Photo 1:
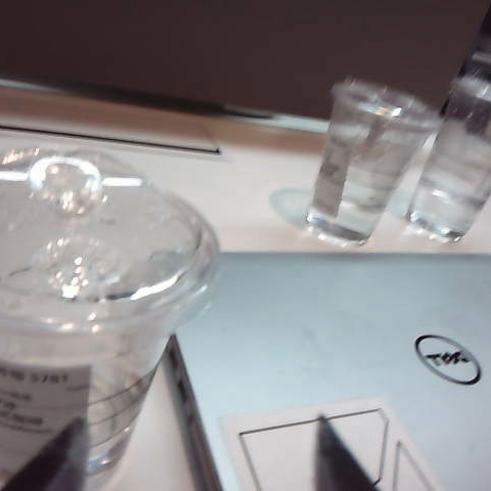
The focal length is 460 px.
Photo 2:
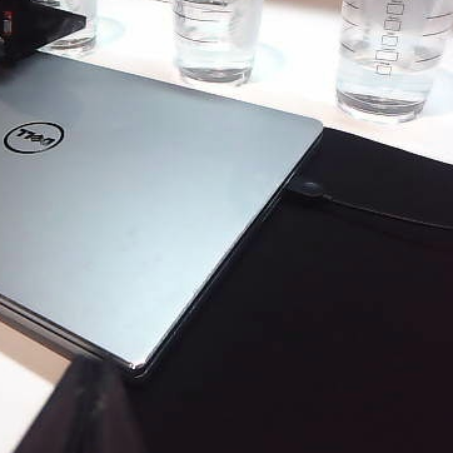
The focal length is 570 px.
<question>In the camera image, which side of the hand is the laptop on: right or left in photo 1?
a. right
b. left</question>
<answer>a.</answer>
